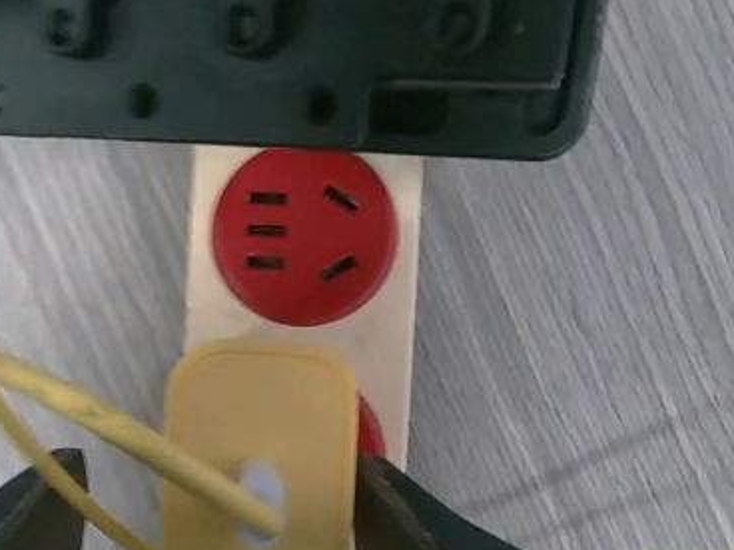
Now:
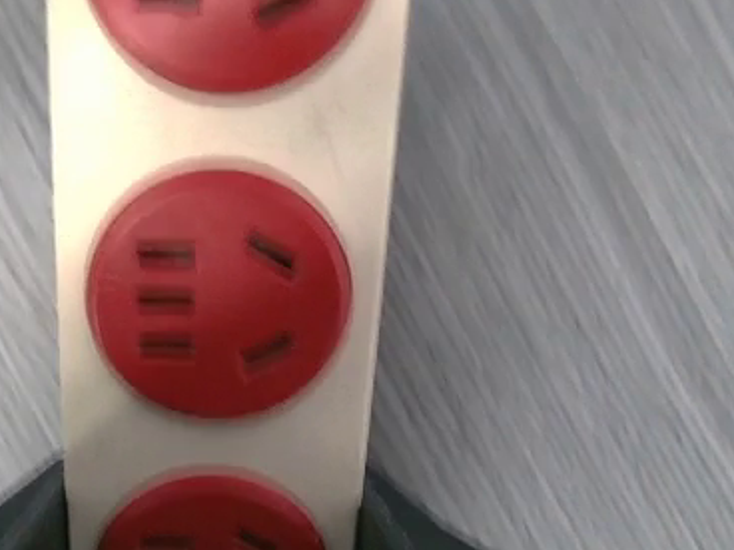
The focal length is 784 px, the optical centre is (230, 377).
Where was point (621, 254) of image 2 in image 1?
[467, 288]
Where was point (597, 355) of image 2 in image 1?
[442, 371]
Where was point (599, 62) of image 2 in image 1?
hidden
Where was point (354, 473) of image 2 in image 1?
moved
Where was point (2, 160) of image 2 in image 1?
out of view
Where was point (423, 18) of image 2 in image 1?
hidden
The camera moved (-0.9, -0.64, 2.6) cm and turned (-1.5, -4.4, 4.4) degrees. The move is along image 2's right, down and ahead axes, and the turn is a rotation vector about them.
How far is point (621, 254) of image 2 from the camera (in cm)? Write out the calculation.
Match in image 1: (467, 288)
Lens distortion: small
Corrected for the turn = (467, 288) rotated by (1.5, 4.4, -4.4) degrees = (527, 244)
Parallax in x = 527 - 621 = -94 px
Pixels from centre = 527 - 230 = 297 px
Depth = (focal length * move right - pixels from centre * move ahead) / parallax = (784 * (-0.9) - 297 * 2.6) / (-94) = (-705.6 - 772.2) / (-94) = -1477.8 / (-94) = 15.7 cm
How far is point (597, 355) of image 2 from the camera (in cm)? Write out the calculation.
Match in image 1: (442, 371)
Lens distortion: small
Corrected for the turn = (442, 371) rotated by (1.5, 4.4, -4.4) degrees = (506, 331)
Parallax in x = 506 - 597 = -91 px
Pixels from centre = 506 - 230 = 276 px
Depth = (focal length * move right - pixels from centre * move ahead) / parallax = (784 * (-0.9) - 276 * 2.6) / (-91) = (-705.6 - 717.6) / (-91) = -1423.2 / (-91) = 15.6 cm
